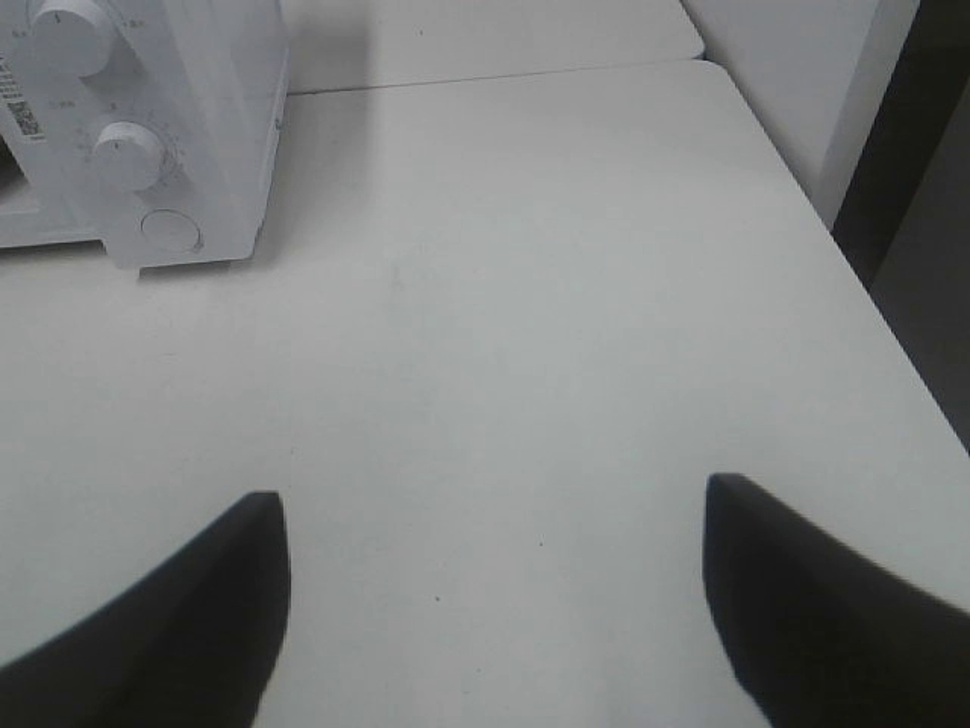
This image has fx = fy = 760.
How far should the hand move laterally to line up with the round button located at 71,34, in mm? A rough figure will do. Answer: left: 208 millimeters
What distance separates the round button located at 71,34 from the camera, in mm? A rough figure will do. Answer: 388 millimeters
